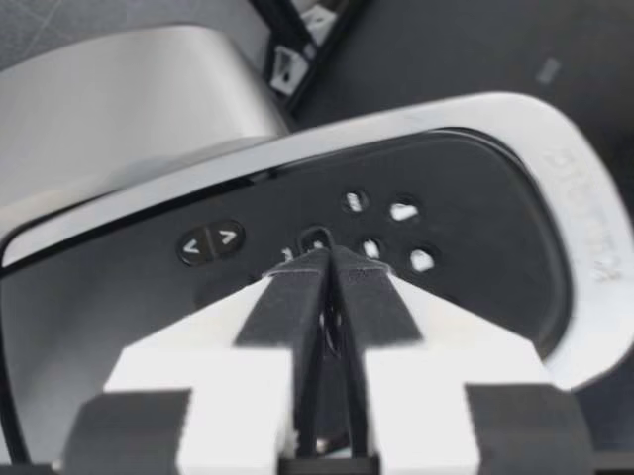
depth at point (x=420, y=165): 197mm
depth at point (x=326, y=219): 199mm
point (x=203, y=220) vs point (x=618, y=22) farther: point (x=618, y=22)
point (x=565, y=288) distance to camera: 187mm
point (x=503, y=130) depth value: 199mm
